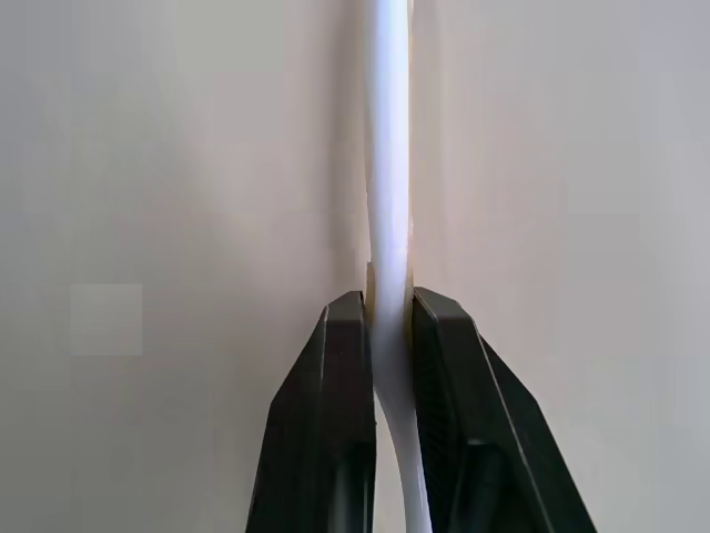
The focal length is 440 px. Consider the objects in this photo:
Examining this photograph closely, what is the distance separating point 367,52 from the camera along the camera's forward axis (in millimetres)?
78

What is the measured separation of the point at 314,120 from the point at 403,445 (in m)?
0.079

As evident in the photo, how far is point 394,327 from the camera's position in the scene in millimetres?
84

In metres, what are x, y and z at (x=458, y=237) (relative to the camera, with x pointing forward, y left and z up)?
(0.113, -0.028, 0.007)

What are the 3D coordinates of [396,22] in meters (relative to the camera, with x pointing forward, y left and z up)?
(0.076, -0.008, 0.043)

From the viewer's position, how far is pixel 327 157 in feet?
0.366

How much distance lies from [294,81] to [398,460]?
0.301 ft

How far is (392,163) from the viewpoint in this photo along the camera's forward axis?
0.081 meters

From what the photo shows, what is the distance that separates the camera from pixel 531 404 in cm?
6.3

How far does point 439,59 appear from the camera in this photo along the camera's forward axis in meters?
0.114

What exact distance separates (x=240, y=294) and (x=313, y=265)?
0.062 ft

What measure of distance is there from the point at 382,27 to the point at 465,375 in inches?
2.36

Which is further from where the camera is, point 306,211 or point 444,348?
point 306,211

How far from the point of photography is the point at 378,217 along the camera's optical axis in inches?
3.28

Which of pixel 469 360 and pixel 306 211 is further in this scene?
pixel 306 211

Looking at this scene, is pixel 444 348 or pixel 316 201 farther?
pixel 316 201

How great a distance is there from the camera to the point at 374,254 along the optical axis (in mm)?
85

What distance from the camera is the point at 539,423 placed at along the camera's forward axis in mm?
61

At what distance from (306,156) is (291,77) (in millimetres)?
20

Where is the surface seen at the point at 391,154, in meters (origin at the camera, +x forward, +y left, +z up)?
(0.080, -0.008, 0.020)
